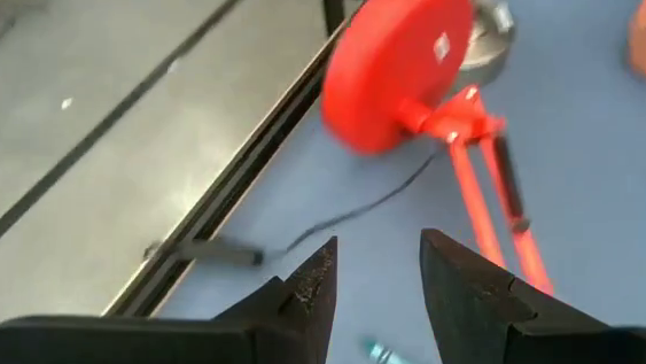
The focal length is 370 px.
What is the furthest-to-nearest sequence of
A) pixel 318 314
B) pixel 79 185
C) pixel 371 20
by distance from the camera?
1. pixel 79 185
2. pixel 371 20
3. pixel 318 314

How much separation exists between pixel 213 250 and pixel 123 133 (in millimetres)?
1469

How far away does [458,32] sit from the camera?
11.09 inches

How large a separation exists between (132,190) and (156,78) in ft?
1.910

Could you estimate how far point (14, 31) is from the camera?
6.550 feet

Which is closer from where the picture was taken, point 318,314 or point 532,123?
point 318,314

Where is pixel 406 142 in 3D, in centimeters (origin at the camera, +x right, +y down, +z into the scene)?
(7.8, -3.6, 34.5)

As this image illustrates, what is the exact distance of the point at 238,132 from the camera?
1465 mm

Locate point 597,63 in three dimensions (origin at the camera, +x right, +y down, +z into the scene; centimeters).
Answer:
(28.0, -12.0, 36.5)

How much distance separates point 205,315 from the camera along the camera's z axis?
28.9 cm

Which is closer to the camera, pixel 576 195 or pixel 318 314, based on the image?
pixel 318 314

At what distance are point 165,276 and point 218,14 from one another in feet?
6.145

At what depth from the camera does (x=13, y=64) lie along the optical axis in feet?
6.076

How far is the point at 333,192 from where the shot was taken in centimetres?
32.9

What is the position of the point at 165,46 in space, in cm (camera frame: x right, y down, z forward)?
(-75.1, -64.7, 179.5)

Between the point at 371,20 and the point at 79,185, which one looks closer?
the point at 371,20

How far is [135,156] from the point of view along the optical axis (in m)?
1.462

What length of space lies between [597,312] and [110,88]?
1897 mm

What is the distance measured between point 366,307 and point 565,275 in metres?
0.150

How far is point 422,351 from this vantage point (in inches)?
10.07

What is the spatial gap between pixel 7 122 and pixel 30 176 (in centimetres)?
37.2

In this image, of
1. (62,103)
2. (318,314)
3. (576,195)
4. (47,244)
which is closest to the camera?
(318,314)

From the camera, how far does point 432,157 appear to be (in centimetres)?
33.4
